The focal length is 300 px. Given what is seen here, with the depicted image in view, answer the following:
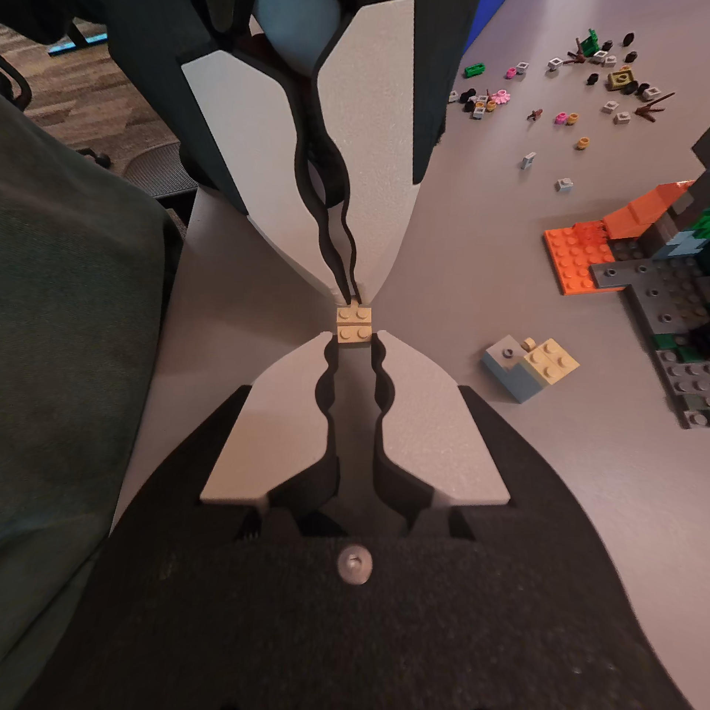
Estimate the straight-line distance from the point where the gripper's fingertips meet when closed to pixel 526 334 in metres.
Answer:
0.10

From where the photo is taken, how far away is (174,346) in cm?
20.8

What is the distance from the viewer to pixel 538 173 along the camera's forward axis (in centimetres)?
21.9

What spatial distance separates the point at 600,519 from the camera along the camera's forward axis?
0.14 m

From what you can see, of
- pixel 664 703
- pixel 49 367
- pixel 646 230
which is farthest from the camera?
pixel 646 230

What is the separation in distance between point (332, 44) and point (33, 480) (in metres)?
0.21

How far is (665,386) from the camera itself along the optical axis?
0.15 metres

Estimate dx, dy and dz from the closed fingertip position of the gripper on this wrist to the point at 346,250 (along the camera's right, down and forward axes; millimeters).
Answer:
(-7, -68, 74)

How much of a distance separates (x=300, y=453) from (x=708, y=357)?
20.2 cm

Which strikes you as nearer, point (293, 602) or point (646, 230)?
point (293, 602)

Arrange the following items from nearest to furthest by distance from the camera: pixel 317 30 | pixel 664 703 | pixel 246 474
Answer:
1. pixel 664 703
2. pixel 246 474
3. pixel 317 30

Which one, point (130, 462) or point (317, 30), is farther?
point (130, 462)

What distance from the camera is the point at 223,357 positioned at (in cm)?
19.9

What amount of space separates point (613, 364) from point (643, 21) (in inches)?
13.63

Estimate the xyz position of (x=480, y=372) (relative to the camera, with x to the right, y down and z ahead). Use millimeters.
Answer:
(71, 10, 170)

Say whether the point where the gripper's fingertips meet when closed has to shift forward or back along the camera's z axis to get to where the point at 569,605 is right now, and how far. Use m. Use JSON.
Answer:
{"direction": "back", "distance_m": 0.096}

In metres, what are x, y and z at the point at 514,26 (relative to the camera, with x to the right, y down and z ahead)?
(0.158, -0.325, 0.295)

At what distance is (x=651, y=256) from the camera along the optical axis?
0.17 meters

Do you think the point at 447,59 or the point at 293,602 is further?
the point at 447,59

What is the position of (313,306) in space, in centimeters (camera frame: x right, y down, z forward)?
(-2.8, -3.3, 20.4)

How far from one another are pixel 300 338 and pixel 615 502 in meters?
0.18

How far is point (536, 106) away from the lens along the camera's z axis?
0.25m

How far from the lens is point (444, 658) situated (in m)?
0.04

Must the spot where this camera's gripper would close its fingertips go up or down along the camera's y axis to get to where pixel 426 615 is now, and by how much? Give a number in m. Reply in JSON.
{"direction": "down", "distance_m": 0.047}

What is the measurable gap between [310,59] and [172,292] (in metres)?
0.19

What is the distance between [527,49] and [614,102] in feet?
0.37

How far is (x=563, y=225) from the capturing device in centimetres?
19.9
